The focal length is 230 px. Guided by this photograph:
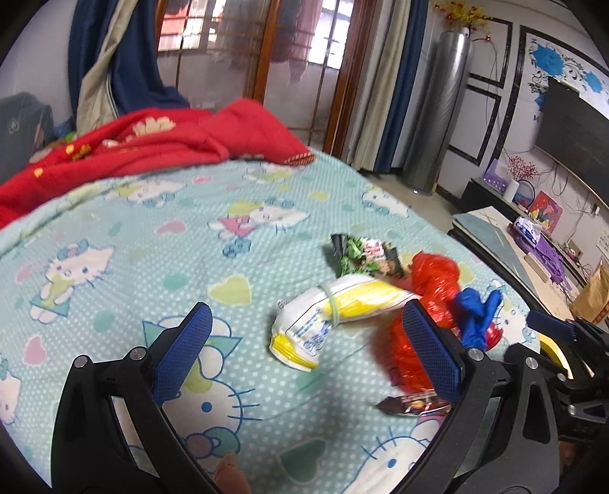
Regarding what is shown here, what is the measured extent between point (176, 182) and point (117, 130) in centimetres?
25.0

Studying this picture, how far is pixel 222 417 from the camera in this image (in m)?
0.10

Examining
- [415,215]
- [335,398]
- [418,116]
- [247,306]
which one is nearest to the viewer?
[335,398]

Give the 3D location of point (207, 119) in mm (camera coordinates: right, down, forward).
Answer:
(-192, -244, 390)

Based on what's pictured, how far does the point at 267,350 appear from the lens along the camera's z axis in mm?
150

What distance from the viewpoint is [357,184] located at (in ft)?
1.38

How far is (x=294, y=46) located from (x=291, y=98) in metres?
0.46

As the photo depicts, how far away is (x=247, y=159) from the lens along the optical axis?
431mm

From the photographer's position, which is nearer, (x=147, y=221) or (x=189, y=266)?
(x=189, y=266)

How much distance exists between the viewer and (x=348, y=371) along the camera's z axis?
0.15 metres

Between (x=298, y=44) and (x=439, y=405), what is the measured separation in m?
2.05

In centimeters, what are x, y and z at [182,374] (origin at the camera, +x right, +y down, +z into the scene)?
(-4.8, 5.2, 7.3)

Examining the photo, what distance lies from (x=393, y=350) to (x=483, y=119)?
8.383 ft

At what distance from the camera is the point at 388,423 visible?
0.11 meters

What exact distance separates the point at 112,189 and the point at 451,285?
452 millimetres

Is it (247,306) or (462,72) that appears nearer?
(247,306)

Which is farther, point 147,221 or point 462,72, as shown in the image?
point 462,72

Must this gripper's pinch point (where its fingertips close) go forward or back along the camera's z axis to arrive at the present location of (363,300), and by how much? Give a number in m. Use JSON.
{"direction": "forward", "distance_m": 0.025}

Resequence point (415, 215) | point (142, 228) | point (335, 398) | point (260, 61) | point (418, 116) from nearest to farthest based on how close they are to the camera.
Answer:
point (335, 398)
point (142, 228)
point (415, 215)
point (260, 61)
point (418, 116)

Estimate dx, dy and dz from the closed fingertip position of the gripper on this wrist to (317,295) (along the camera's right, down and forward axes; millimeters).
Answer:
(9, 1, 25)

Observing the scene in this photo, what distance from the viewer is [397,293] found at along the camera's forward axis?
161 mm

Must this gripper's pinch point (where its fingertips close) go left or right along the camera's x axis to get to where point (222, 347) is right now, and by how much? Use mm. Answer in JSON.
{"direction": "left", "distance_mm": 57}

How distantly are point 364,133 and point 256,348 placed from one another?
2.05 m

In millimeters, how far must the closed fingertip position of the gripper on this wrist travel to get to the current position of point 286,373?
55

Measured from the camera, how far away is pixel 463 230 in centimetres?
73.4

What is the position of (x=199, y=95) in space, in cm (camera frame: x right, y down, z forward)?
(-72.6, -101.7, 126.7)

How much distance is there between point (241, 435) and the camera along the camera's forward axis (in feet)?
0.32
